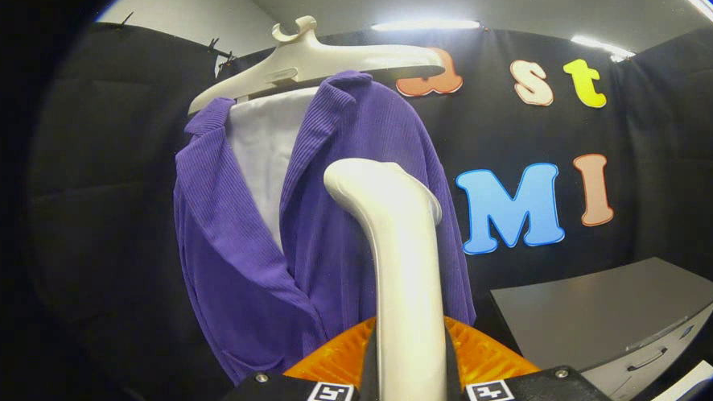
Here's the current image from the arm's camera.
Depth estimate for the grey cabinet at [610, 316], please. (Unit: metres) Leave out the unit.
0.257
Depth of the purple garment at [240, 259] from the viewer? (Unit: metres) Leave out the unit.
0.254
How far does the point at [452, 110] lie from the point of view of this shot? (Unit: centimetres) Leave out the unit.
80.5
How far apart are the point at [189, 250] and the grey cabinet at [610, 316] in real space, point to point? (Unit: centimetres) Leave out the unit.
68.2
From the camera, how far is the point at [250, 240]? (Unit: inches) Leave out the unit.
10.5
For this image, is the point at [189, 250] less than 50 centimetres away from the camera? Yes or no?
Yes.
